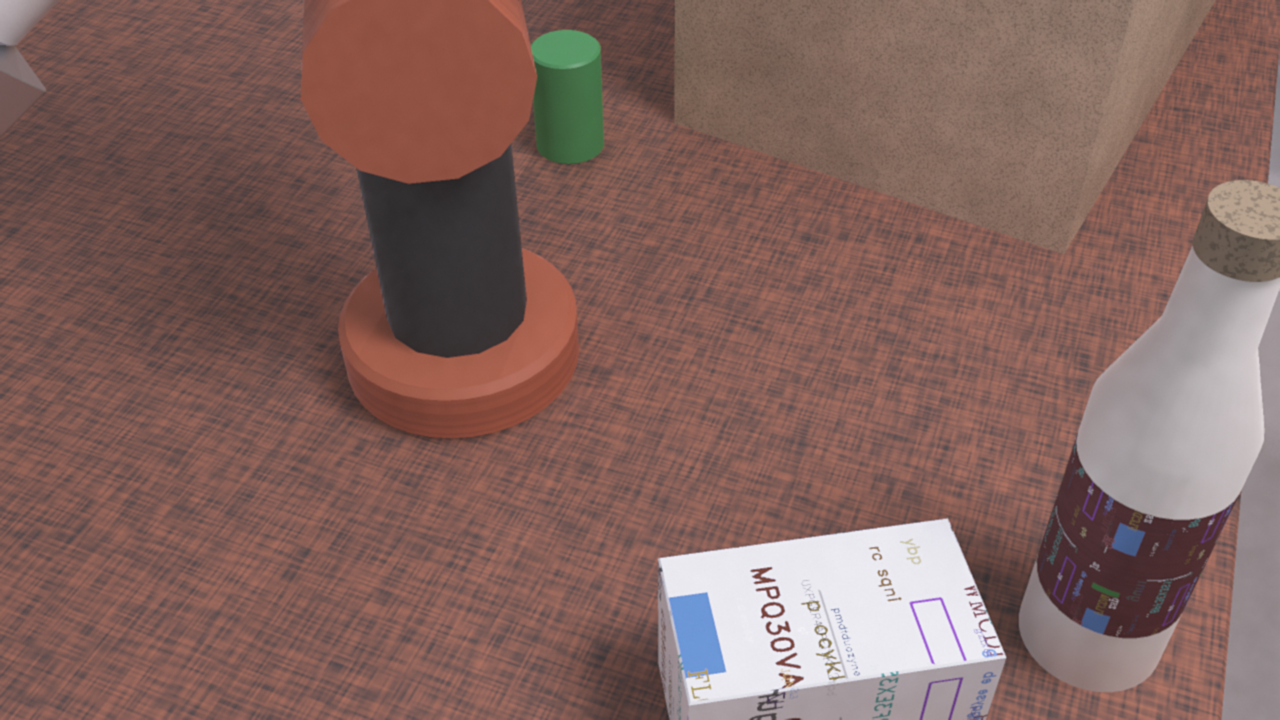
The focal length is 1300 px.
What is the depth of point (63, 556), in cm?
60.3
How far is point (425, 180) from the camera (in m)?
0.550
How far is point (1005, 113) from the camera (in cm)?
71.3
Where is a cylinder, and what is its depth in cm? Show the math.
Location: (568, 96)
Endpoints: (565, 30), (570, 163)
Size in pixels = √((570 − 565)² + (163 − 30)²) = 133 px
Actual size ≈ 8.0 cm
Distance from the camera = focal length × actual size / size in pixels = 1300 × 8.0 / 133 = 78.2 cm
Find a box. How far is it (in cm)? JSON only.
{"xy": [828, 630], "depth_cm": 48.0}
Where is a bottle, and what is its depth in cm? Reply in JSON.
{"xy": [1159, 458], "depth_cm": 45.0}
